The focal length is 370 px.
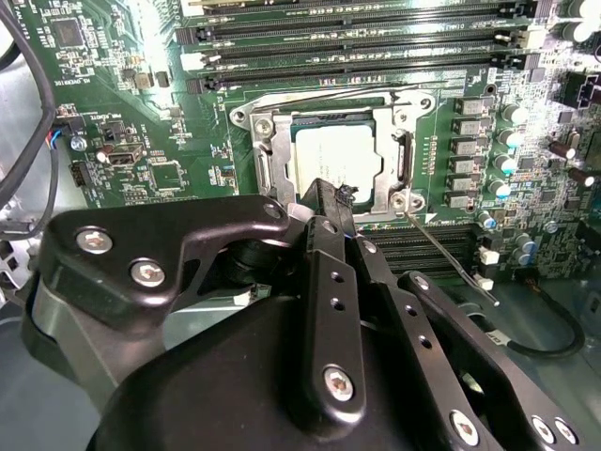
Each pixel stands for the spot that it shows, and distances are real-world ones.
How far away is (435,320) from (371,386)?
4.0 cm

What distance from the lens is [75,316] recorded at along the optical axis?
0.219 feet

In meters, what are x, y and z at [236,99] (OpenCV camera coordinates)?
(-0.031, -0.062, 0.185)

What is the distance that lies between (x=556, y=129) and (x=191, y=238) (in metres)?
0.199

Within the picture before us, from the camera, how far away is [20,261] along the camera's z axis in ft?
0.787

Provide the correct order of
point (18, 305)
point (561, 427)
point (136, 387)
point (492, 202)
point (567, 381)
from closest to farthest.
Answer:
point (136, 387), point (561, 427), point (567, 381), point (492, 202), point (18, 305)

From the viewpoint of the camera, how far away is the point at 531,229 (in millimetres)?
222

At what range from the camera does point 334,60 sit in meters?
0.174

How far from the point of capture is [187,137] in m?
0.195

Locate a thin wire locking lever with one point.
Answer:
[449,256]

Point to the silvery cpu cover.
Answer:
[264,141]

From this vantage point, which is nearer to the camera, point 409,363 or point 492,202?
point 409,363

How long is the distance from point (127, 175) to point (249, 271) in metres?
0.130

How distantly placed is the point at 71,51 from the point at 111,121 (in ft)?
0.115

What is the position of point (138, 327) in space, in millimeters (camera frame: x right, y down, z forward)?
(-30, 19, 68)

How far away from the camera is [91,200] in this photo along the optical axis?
0.213m

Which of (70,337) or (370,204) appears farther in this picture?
(370,204)

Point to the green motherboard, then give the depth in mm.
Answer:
(178,150), 198 mm

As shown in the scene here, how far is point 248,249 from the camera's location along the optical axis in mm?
107

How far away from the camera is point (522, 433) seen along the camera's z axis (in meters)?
0.074
